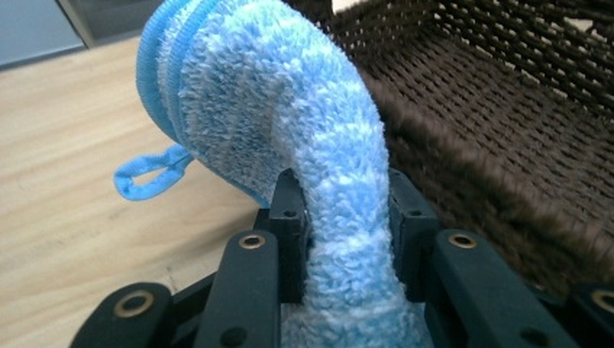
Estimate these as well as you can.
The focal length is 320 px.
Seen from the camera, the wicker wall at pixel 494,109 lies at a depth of 27.2cm.
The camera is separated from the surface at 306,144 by 8.5cm.
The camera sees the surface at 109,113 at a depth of 26.7cm.
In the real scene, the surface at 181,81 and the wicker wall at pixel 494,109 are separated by 27.1cm, point to point.
